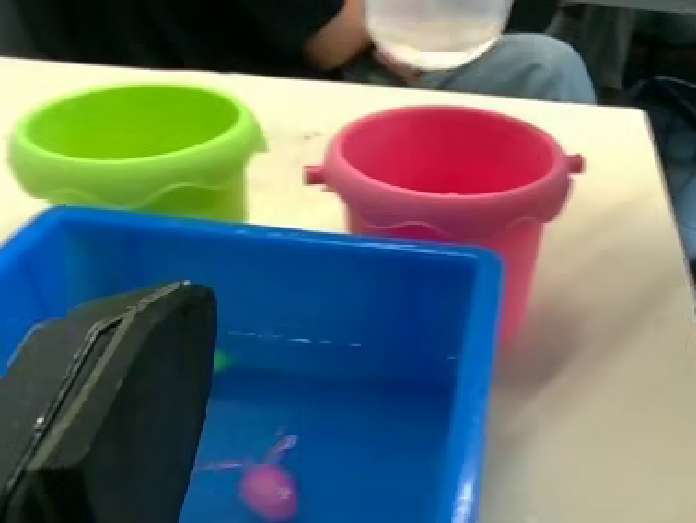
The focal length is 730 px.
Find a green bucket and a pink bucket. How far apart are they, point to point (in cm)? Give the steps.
Green bucket: pixel (175, 162), depth ≈ 31.2 cm
Pink bucket: pixel (463, 175), depth ≈ 38.7 cm
Difference across the image ≈ 12.9 cm
Depth difference = 38.7 - 31.2 = 7.5 cm
Straight-line distance = √(difference across the image² + depth difference²) = √(12.9² + 7.5²) = 14.9 cm
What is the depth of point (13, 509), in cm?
5.5
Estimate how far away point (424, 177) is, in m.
0.386
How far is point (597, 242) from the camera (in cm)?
44.7
